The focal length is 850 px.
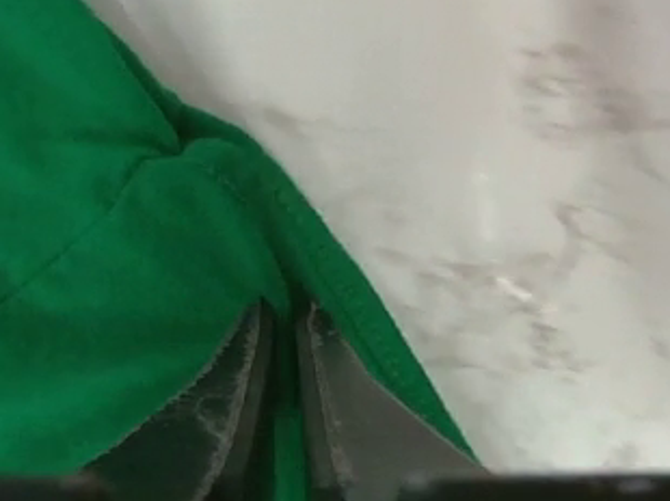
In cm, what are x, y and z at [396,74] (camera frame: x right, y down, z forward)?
(1.1, -3.2, 15.2)

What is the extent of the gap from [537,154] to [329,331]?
0.175 feet

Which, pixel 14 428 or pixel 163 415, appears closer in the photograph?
pixel 163 415

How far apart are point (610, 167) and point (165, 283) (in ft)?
0.284

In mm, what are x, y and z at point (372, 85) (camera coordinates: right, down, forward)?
(7, -30, 151)

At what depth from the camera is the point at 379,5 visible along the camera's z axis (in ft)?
0.487

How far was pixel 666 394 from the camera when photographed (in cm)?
17.5

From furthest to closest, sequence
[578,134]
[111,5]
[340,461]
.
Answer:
[578,134] → [111,5] → [340,461]

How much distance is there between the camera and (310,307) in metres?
0.149

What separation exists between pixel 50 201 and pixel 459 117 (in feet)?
0.243

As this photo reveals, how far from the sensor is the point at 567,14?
15.6 cm

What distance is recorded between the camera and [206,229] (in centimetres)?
14.6

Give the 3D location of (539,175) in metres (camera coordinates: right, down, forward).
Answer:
(0.038, -0.014, 0.161)

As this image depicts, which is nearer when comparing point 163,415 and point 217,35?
point 163,415

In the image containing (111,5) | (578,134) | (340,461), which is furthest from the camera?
(578,134)

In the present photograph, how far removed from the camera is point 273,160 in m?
0.148

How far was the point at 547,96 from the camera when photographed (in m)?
0.158

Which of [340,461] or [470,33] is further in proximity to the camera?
[470,33]

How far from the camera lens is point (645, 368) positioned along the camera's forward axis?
0.568ft

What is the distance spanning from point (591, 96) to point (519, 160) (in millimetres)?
18

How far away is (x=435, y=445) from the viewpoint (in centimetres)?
8.8

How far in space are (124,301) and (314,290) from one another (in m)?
0.033

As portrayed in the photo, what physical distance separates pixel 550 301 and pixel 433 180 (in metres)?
0.034
